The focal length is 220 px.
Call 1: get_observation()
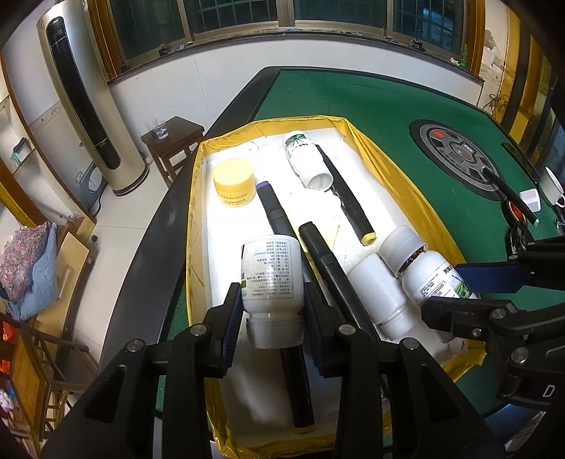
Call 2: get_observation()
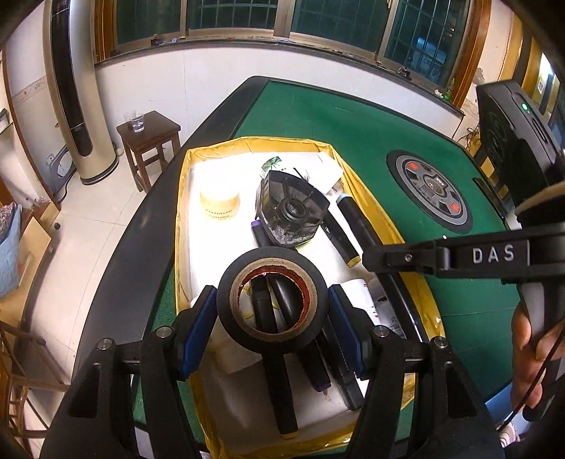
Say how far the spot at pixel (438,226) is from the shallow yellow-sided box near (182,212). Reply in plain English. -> My estimate is 13.3 inches.
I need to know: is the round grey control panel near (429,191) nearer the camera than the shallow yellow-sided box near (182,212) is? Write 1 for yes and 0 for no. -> 0
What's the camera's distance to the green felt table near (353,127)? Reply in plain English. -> 15.9 inches from the camera.
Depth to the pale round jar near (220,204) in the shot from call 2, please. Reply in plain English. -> Roughly 7.2 inches.
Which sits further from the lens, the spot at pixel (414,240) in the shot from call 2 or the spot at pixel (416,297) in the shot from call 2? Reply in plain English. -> The spot at pixel (414,240) in the shot from call 2 lies farther out.
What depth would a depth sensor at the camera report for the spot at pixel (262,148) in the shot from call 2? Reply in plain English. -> 9.2 inches, roughly.
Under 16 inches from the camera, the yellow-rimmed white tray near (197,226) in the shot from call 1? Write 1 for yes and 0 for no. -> 1
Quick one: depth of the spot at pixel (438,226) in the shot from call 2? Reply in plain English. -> Somewhere near 10.2 inches.
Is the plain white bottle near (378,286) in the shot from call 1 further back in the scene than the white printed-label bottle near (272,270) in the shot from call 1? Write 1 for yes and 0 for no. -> 1
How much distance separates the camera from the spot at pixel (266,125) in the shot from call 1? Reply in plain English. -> I'd estimate 8.6 inches.
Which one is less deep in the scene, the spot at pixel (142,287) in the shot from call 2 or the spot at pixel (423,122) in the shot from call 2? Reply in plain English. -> The nearer one is the spot at pixel (142,287) in the shot from call 2.
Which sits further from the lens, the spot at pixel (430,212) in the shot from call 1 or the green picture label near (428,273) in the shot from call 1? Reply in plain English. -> The spot at pixel (430,212) in the shot from call 1 is the farther one.
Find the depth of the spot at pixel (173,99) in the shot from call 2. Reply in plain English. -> I'd say 44.2 inches.
